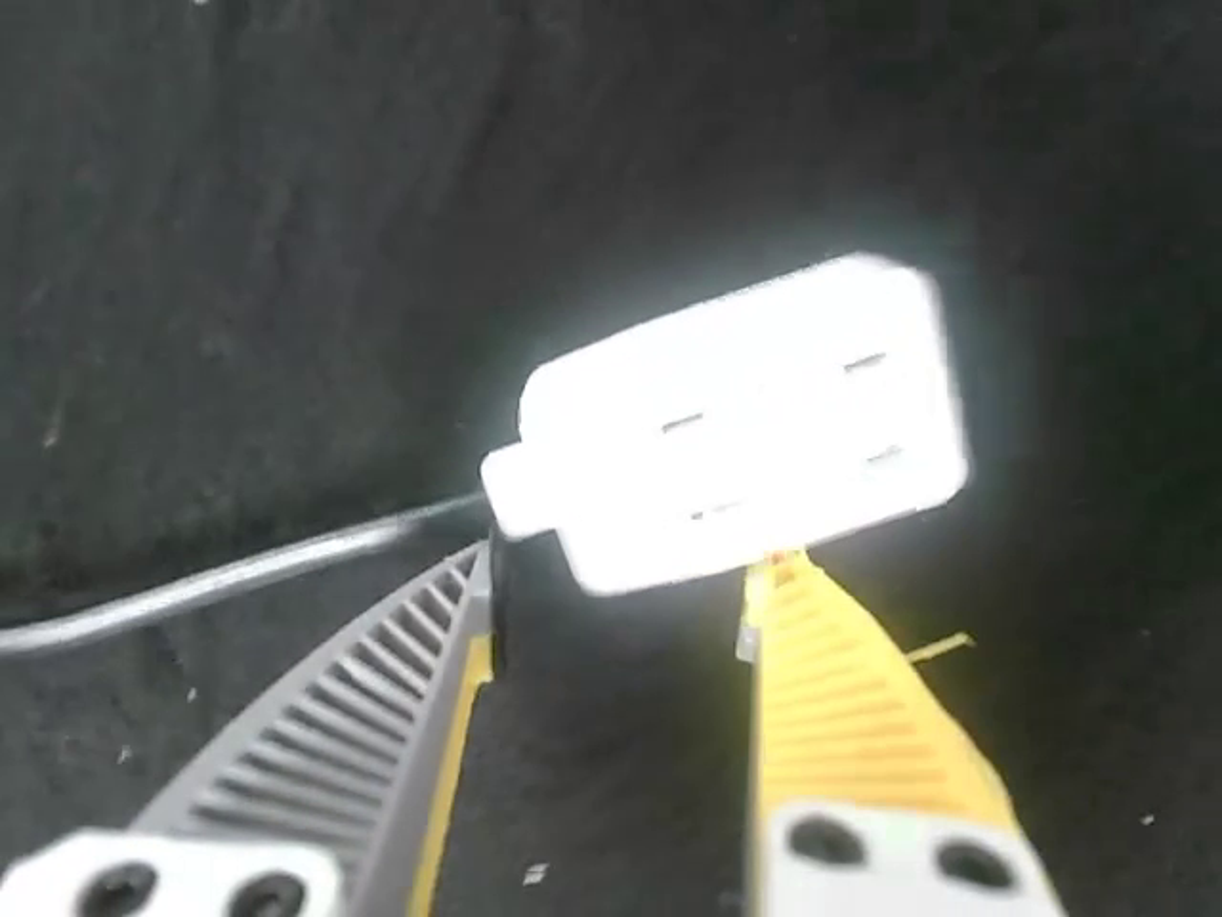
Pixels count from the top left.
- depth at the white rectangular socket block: 102 millimetres.
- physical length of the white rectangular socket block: 58 millimetres.
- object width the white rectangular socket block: 32 millimetres.
